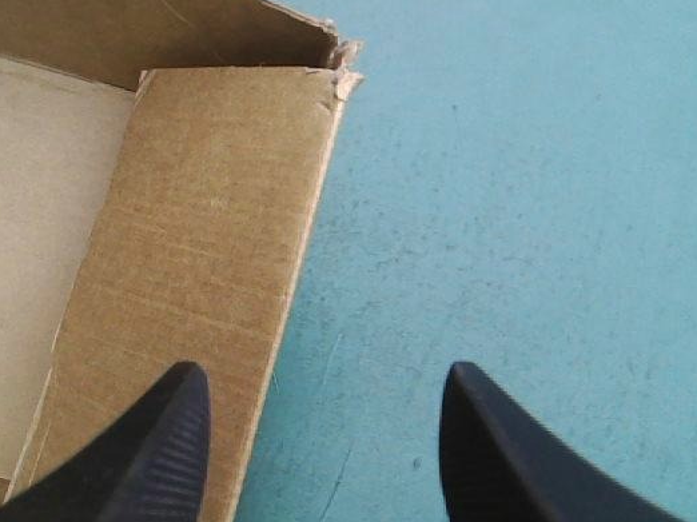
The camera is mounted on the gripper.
- the brown cut-board box near (112, 120) left-right relation to gripper: left
- remaining stroke from fingertips to the brown cut-board box near (112, 120): 19.4 centimeters
- Up/down (gripper camera) from the tool axis to the brown cut-board box near (112, 120): up
